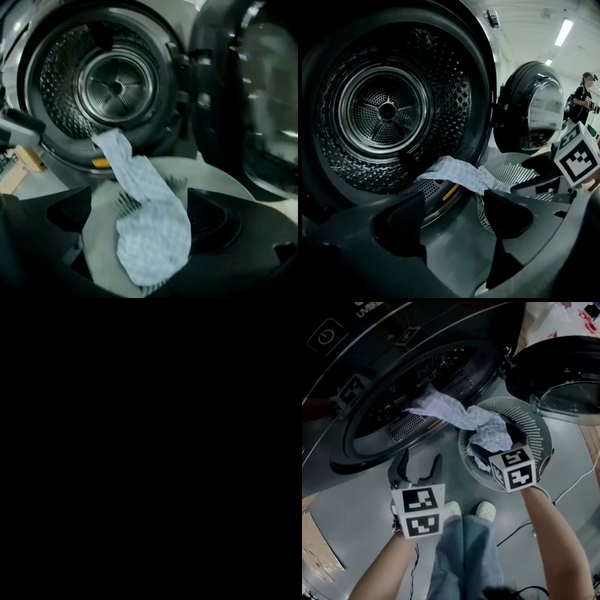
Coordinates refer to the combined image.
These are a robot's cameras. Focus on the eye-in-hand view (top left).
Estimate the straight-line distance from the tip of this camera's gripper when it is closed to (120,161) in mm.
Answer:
118

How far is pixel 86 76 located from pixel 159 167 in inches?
27.90

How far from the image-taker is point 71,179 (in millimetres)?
261

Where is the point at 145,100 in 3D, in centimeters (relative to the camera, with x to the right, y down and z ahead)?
(-2.0, -33.4, 56.0)

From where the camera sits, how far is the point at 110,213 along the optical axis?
7.19 inches

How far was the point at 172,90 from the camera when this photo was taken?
0.165 metres

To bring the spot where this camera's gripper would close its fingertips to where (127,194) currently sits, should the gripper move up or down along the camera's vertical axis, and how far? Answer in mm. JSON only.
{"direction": "down", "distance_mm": 74}

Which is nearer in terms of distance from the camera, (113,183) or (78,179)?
(113,183)

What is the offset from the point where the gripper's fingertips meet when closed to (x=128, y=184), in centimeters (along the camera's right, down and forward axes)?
(-3.1, 4.0, 10.7)

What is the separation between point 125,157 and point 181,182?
0.161 meters

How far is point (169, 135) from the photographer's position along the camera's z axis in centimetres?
22.3

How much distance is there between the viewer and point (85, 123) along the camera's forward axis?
1.651 ft

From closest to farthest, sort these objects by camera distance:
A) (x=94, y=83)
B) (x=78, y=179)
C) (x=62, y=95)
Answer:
(x=78, y=179), (x=62, y=95), (x=94, y=83)

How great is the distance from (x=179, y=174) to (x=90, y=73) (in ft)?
2.462

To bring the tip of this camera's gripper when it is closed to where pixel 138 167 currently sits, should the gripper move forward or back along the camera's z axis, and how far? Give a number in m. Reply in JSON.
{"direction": "forward", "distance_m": 0.106}

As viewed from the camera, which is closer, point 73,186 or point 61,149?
point 61,149

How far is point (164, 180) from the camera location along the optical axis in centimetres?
23.8

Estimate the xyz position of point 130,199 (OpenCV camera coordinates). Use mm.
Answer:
(-48, 140, 222)

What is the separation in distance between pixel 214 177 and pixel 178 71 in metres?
0.233

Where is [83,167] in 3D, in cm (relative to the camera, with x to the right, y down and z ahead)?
(-21.9, 6.6, 24.6)

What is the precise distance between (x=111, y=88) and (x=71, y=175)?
567mm

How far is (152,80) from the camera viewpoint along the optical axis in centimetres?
47.7

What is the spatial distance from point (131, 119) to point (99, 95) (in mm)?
290

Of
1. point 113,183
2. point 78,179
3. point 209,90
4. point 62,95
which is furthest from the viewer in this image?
point 62,95

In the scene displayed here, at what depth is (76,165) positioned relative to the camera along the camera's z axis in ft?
0.780

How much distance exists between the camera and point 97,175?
25.9 cm

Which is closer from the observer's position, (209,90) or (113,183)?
(209,90)
